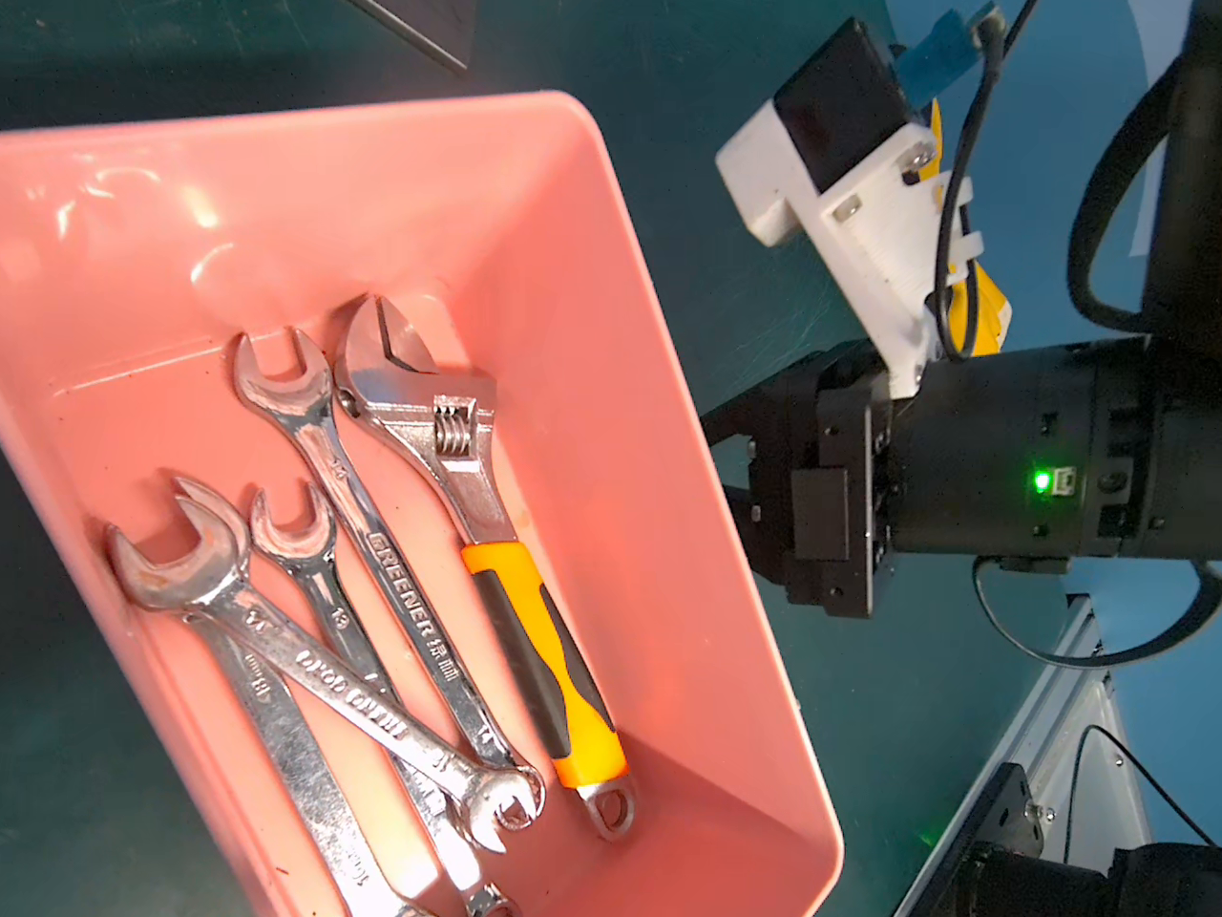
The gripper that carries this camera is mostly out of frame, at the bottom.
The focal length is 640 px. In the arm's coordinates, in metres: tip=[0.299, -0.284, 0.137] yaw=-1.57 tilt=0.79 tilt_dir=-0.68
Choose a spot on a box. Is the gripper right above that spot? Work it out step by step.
Box: at (61, 258)
Spot straight below the gripper: (313, 767)
Error right in the image ≈ -0.066 m
Error up in the image ≈ 0.109 m
Image right, in the arm's axes = (cos(yaw), sin(yaw)) = (cos(-1.57), sin(-1.57)) = (0.001, -1.000)
Image up, in the arm's axes = (-sin(yaw), cos(yaw)) = (1.000, 0.001)
Move = error right * image right + error up * image up = -0.066 * (0.001, -1.000) + 0.109 * (1.000, 0.001) = (0.109, 0.066) m
New position = tip + move = (0.299, -0.284) + (0.109, 0.066) = (0.408, -0.218) m
Length of the move = sqrt(0.109^2 + 0.066^2) = 0.127 m
Lined up (within 0.02 m)? 0.127 >= 0.02, so no
